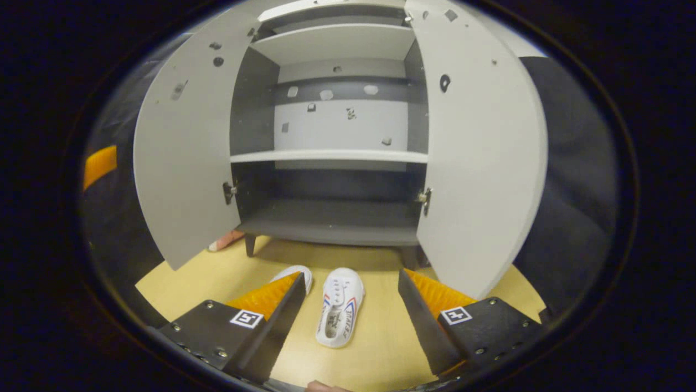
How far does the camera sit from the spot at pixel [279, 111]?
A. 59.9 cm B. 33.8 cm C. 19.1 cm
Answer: A
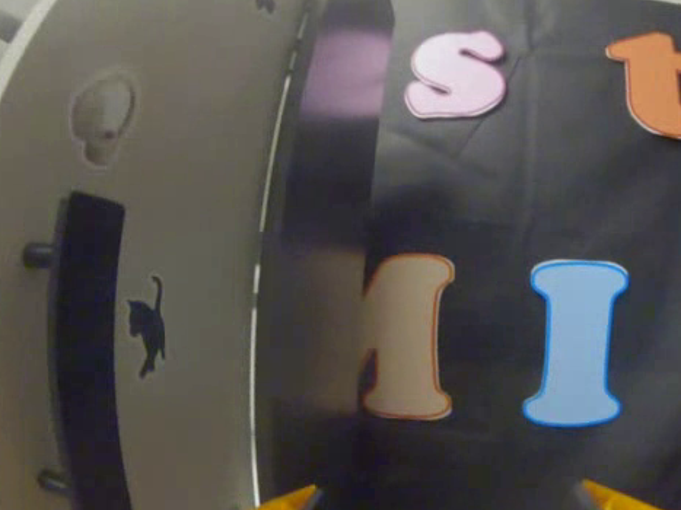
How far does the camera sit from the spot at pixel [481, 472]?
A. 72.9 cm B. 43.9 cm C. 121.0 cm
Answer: A
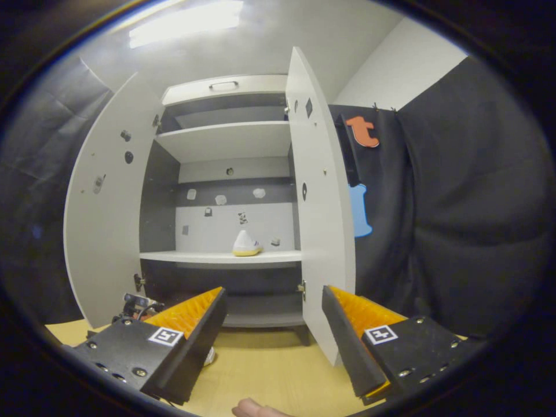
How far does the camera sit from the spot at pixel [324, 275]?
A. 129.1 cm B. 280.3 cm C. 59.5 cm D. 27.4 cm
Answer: D
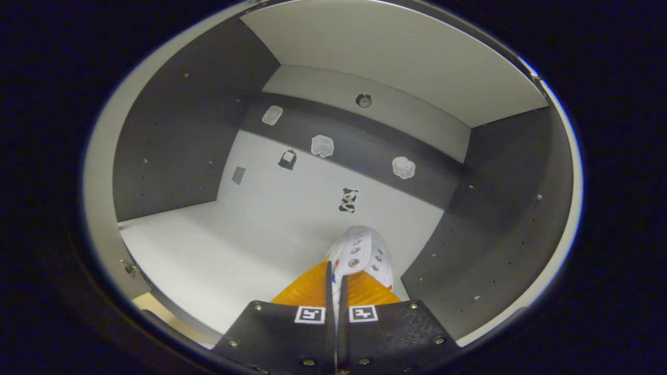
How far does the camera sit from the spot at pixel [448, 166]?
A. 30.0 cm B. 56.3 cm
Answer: A
